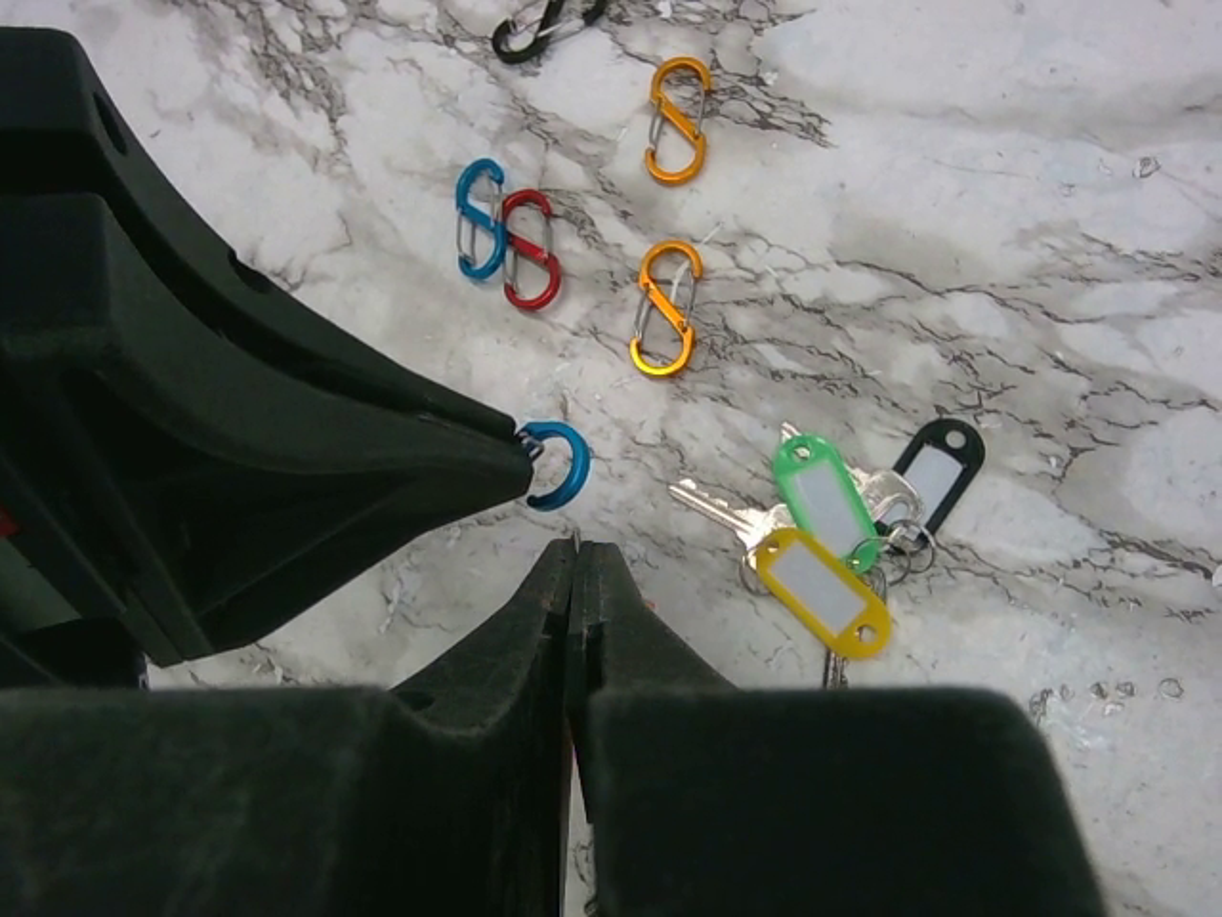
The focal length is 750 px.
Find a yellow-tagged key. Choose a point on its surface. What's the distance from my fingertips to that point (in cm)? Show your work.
Where the fingertips would meet: at (580, 554), depth: about 14.9 cm
Yellow-tagged key: at (804, 574), depth: about 23.8 cm
Forward = object depth - fingertip depth = 23.8 - 14.9 = 8.9 cm
Right of the fingertips: about 6.7 cm
Down from the fingertips: about 1.7 cm
Straight-line distance = sqrt(forward^2 + right^2 + down^2) = sqrt(8.9^2 + 6.7^2 + 1.7^2) = 11.3 cm
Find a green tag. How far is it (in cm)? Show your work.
Pixel: (816, 486)
Opposite edges: (791, 437), (860, 571)
Span in pixels = sqrt((860 - 791)^2 + (571 - 437)^2) = 151 px
True span: about 4.8 cm
Depth = focal length * true span / span in pixels = 750 * 4.8 / 151 = 23.8 cm
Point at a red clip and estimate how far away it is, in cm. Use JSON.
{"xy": [520, 247], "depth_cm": 28.5}
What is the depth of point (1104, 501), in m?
0.228
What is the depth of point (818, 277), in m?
0.263
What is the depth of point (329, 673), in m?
0.275
